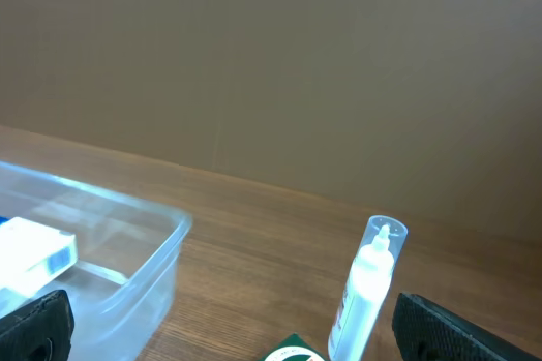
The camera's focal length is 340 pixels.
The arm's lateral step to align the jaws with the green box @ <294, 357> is 4.2 centimetres right.
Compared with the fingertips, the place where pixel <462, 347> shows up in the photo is lower.
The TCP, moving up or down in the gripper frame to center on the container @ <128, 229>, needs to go 10.7 centimetres down.
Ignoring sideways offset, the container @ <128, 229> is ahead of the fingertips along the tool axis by 21.3 centimetres.
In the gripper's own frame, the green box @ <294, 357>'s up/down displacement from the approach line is 16.8 centimetres down.
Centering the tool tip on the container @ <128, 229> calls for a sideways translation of 11.4 centimetres left.
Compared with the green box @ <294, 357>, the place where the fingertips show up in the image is higher.
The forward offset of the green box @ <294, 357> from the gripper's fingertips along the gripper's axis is 11.7 centimetres.
